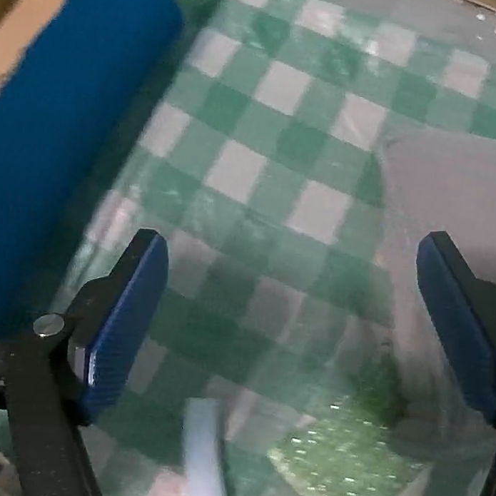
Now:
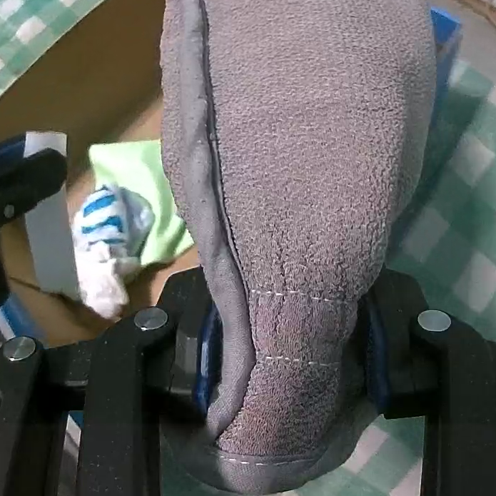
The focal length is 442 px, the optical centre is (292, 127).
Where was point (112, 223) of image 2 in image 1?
out of view
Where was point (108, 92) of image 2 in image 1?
out of view
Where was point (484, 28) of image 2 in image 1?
out of view
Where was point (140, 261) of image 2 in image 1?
out of view
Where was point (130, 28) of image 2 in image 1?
out of view
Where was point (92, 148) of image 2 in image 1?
out of view
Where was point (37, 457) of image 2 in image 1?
on the gripper
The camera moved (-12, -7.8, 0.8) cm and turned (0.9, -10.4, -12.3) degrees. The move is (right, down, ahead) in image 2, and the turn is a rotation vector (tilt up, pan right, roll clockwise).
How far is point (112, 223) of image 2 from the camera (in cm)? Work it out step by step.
Same point in image 1: out of view, so can't triangulate
Depth ≈ 27.2 cm
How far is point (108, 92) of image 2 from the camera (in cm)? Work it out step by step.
Same point in image 1: out of view, so can't triangulate
Depth ≈ 34.3 cm
